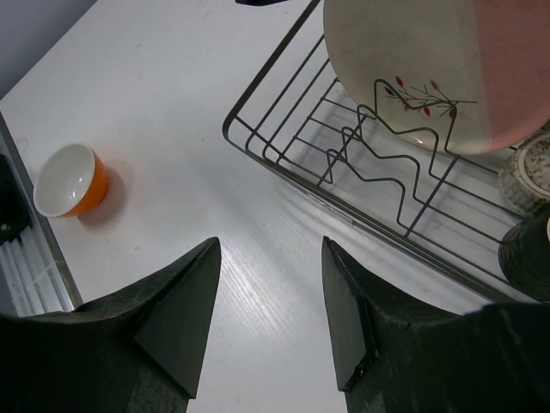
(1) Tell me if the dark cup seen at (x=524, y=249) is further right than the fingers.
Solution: Yes.
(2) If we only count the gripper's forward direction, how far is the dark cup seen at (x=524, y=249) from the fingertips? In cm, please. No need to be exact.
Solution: 6 centimeters.
